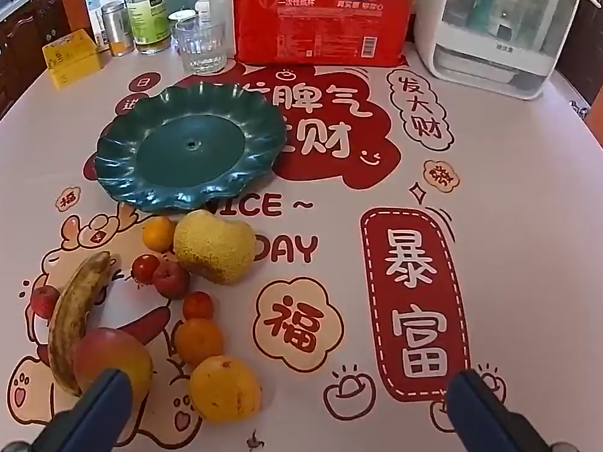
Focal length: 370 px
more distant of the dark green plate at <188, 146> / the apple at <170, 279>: The dark green plate.
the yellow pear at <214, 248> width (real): 0.071 m.
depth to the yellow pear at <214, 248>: 0.300 m.
